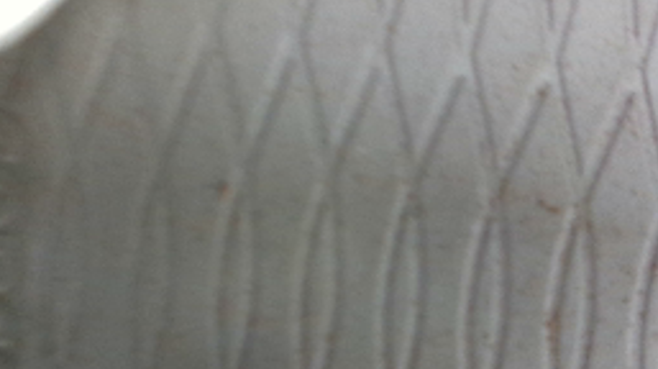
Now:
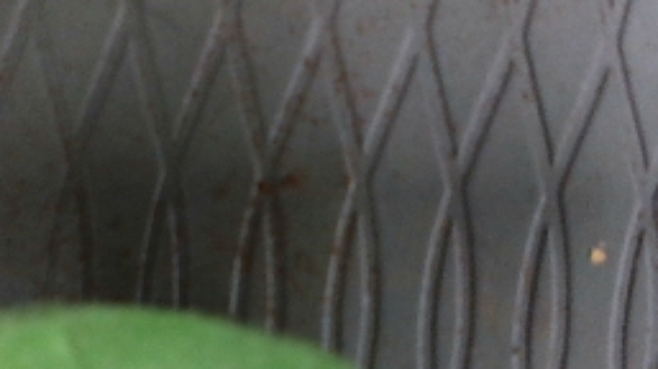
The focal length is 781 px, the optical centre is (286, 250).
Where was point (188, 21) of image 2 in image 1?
out of view
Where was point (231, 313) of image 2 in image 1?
out of view
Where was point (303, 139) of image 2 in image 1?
out of view
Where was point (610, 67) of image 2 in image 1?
out of view
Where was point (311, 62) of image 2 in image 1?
out of view
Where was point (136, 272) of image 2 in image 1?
out of view
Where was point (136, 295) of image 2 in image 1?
out of view
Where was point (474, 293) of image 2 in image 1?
out of view
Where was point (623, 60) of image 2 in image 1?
out of view
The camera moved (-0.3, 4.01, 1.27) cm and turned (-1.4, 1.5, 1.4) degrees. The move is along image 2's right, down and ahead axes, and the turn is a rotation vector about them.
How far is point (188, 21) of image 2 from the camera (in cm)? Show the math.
In image 1: out of view, so can't triangulate
Estimated depth ≈ 8.0 cm
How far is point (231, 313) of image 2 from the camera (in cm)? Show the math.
In image 1: out of view, so can't triangulate
Estimated depth ≈ 8.2 cm
